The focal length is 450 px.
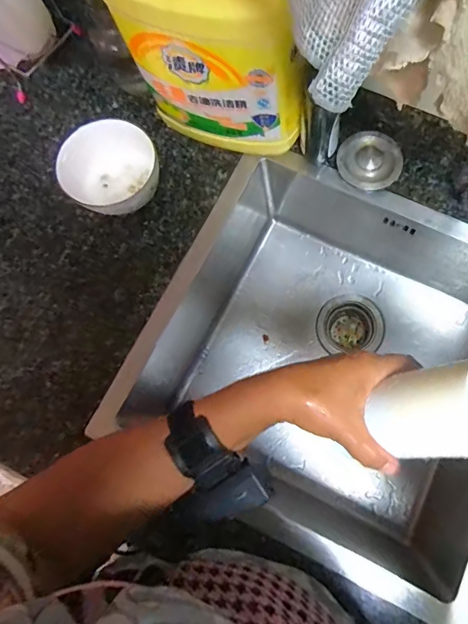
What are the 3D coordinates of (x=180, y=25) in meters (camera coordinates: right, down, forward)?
(-0.046, -0.260, 0.395)

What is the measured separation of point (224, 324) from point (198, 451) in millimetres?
400

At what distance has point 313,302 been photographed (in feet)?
2.447

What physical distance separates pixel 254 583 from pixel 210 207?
1.386ft

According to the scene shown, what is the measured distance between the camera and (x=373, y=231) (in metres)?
0.688

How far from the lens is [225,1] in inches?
14.30

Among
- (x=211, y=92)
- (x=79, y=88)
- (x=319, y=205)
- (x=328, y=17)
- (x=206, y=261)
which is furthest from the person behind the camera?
(x=319, y=205)

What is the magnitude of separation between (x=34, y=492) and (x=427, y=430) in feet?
0.959

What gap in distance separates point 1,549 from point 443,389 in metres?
0.318

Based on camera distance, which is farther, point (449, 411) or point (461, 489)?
point (461, 489)

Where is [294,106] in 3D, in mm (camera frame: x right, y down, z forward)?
(72, -241, 499)

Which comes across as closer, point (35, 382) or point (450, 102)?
point (450, 102)

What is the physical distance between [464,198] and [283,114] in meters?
0.239

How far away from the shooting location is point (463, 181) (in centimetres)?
49.1

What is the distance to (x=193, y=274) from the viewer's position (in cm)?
57.5

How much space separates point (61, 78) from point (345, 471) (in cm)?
72.1

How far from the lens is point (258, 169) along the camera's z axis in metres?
0.600

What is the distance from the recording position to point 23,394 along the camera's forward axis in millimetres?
586

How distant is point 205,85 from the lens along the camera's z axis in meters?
0.464

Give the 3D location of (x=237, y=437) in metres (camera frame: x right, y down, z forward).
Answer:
(0.005, 0.097, 0.363)

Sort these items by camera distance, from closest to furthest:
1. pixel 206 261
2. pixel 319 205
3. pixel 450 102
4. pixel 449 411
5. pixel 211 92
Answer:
pixel 450 102 → pixel 449 411 → pixel 211 92 → pixel 206 261 → pixel 319 205

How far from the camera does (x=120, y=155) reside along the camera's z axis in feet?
1.924

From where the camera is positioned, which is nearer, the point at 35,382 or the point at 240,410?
the point at 240,410
